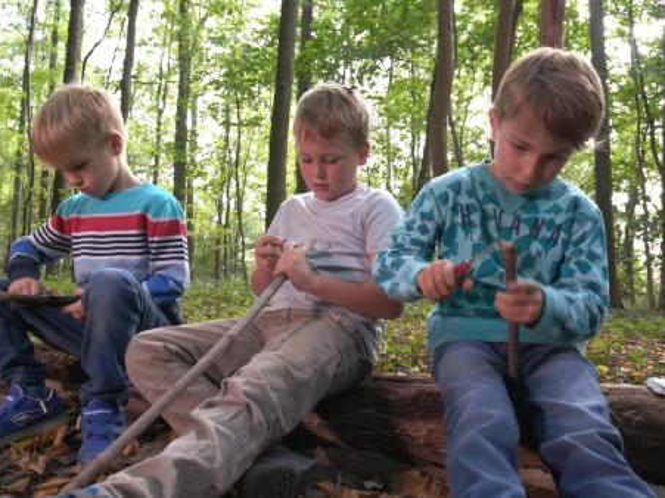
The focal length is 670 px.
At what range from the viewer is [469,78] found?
19.7 metres

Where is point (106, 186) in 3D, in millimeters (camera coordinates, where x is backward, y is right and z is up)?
(-2958, -1002, 278)

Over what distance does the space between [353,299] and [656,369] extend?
10.5 ft

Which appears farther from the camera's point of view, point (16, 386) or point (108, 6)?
point (108, 6)

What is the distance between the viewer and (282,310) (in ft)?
8.73

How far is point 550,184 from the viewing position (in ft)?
7.32

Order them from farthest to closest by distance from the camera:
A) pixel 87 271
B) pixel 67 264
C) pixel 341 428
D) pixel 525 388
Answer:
1. pixel 67 264
2. pixel 87 271
3. pixel 341 428
4. pixel 525 388

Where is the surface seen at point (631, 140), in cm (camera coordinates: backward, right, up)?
(-1976, 865, 314)

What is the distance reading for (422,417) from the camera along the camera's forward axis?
2428 mm

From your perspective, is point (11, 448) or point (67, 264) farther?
point (67, 264)

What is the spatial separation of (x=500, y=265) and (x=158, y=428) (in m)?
1.60

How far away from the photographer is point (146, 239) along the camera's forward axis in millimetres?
2952

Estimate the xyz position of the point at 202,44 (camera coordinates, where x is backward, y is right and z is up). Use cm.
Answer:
(-2026, -393, 619)

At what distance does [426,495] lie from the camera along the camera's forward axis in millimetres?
2275

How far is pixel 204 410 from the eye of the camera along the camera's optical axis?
203 cm

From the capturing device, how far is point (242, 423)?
6.61 ft

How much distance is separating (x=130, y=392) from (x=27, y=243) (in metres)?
0.87

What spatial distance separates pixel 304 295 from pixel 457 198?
75cm

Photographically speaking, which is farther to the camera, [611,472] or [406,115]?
[406,115]

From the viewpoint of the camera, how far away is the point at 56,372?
3171 millimetres

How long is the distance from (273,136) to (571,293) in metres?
7.42

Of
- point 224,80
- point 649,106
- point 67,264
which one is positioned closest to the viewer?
point 649,106

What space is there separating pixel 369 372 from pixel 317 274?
469 millimetres
